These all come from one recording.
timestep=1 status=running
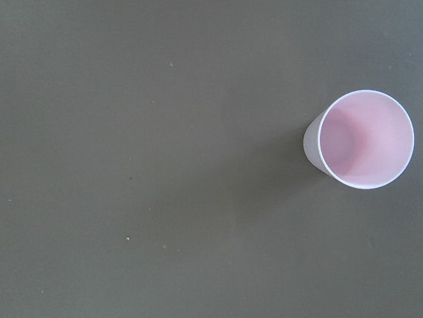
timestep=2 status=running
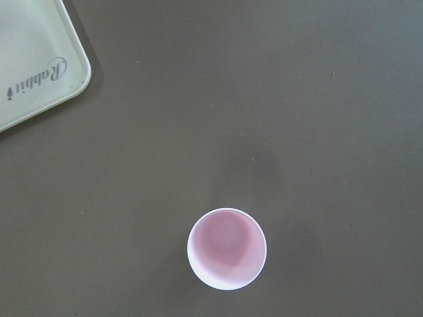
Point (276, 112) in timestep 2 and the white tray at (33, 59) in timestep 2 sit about 322 millimeters from each other.
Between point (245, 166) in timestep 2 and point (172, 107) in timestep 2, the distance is 120 millimeters.
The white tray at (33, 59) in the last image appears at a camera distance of 398 millimeters.
